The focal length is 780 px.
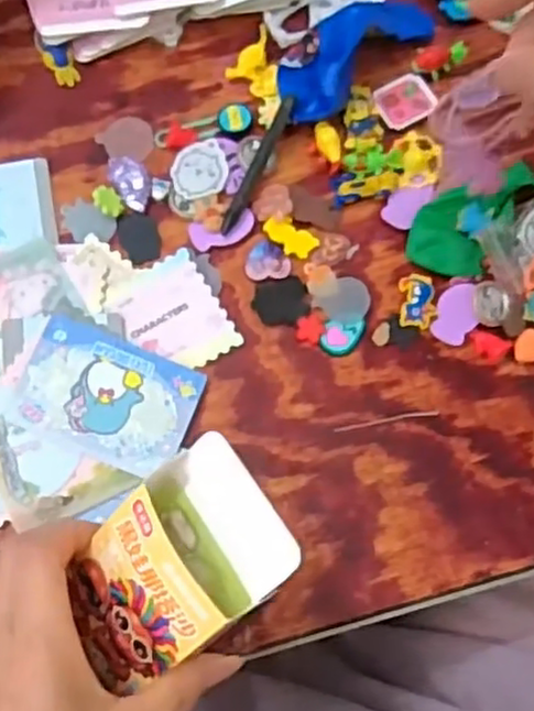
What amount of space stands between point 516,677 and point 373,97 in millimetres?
340

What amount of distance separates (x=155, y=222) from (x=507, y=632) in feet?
1.006

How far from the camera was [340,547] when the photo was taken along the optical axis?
1.277ft

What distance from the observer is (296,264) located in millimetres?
437

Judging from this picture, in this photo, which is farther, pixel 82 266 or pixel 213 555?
pixel 82 266

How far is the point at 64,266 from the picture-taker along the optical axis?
422 mm

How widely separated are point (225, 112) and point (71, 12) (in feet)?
0.350

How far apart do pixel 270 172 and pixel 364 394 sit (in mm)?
138

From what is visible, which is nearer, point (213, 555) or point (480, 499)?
point (213, 555)

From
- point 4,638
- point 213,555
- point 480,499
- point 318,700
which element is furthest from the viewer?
point 318,700

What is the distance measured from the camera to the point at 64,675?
0.276 meters

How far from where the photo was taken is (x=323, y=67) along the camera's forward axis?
1.535ft

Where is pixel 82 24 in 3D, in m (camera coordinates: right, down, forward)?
(-0.107, -0.188, 0.459)

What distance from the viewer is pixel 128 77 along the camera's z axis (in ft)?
1.539

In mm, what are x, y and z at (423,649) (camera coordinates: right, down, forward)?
(94, 178, 465)

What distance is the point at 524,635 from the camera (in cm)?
44.5

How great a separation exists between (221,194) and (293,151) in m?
0.052

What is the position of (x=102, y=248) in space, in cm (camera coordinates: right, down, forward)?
(-9.1, -5.8, 43.0)

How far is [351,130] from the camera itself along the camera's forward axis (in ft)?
1.507

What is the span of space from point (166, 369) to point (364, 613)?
15.9 cm

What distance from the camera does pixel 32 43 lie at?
1.553ft

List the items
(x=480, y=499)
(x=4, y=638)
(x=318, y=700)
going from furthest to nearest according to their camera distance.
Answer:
(x=318, y=700)
(x=480, y=499)
(x=4, y=638)

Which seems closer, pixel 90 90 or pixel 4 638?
pixel 4 638
